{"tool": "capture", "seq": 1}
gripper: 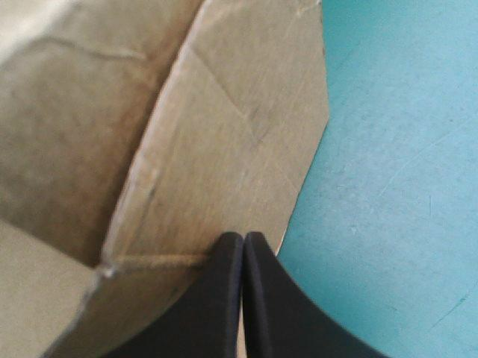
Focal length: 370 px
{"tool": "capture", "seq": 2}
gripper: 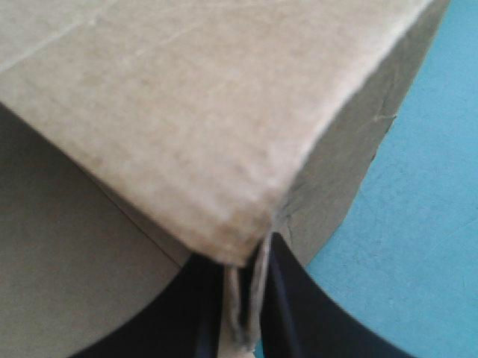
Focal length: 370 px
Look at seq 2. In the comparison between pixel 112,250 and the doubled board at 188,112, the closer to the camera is the doubled board at 188,112.
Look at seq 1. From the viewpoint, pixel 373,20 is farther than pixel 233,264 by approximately 168 mm.
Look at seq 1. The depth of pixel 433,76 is 244 mm.
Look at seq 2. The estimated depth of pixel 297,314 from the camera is 74 mm.
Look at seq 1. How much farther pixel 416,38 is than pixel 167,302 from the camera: 143 mm.
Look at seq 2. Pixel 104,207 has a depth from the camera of 256 mm.
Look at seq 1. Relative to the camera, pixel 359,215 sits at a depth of 232 mm.
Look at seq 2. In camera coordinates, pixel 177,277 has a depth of 89 mm.
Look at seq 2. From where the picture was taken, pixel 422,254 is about 239 mm away.
